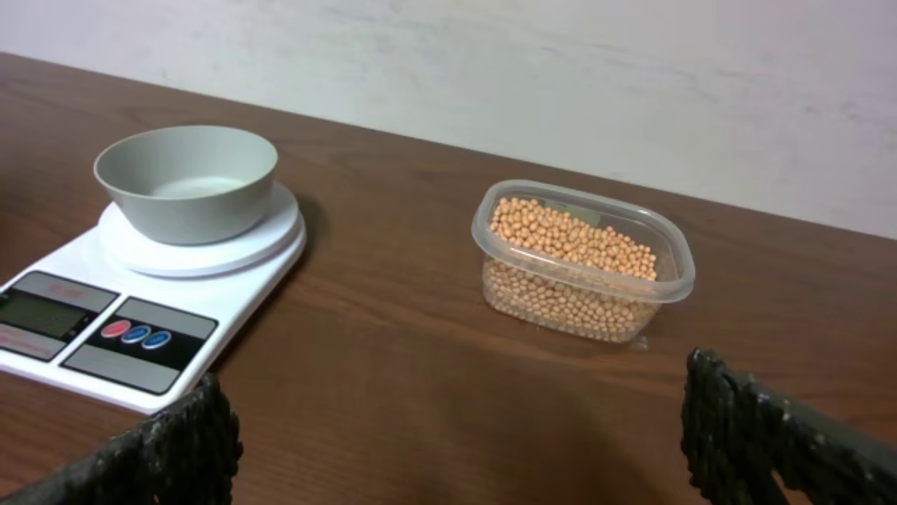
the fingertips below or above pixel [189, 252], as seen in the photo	below
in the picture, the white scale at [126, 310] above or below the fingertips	above
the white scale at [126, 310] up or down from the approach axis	down
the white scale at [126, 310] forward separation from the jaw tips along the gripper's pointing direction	6.9 inches
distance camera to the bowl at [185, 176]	15.0 inches
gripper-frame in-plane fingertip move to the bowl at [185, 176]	left by 8.6 inches and down by 1.2 inches
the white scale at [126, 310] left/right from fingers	left by 8.1 inches
